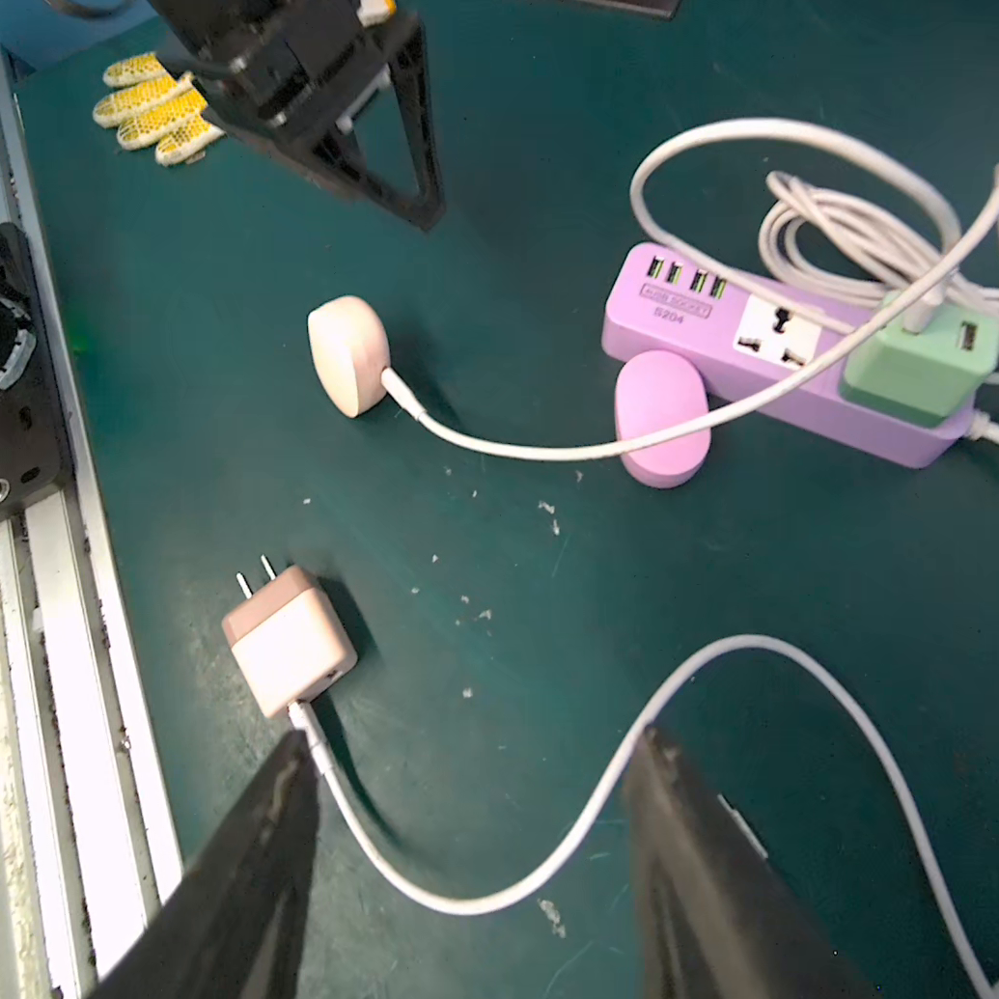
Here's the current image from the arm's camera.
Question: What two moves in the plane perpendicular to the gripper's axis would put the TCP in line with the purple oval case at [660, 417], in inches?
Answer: Right: 3.6 in, then down: 2.1 in

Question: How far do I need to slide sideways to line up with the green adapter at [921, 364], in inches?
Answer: Right: 6.9 in

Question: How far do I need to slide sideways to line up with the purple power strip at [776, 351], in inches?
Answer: Right: 5.7 in

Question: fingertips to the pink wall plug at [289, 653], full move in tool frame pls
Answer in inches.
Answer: Left: 3.0 in, then down: 4.9 in, then forward: 5.5 in

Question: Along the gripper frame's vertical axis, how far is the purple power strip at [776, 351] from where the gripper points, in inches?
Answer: Down: 1.1 in

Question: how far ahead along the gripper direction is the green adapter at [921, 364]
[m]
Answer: Around 0.169 m

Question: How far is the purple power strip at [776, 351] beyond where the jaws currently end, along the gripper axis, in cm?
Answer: Around 21.9 cm

